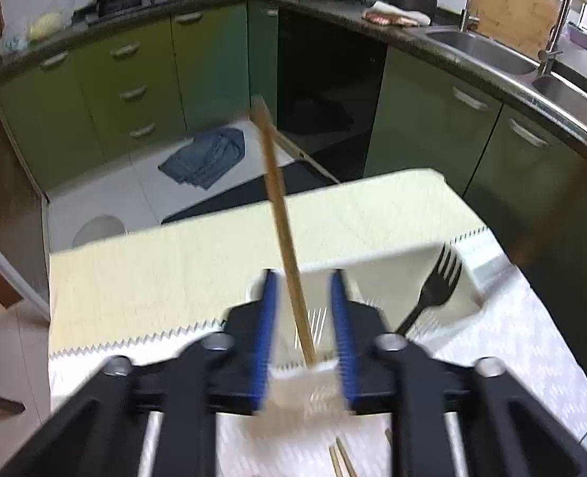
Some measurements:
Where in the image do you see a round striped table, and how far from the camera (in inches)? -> The camera can't see the round striped table from here.
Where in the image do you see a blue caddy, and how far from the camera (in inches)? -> No blue caddy in view, so I can't say.
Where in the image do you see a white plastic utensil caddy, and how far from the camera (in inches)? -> column 416, row 277, 8.8 in
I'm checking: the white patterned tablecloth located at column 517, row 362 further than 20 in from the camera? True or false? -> false
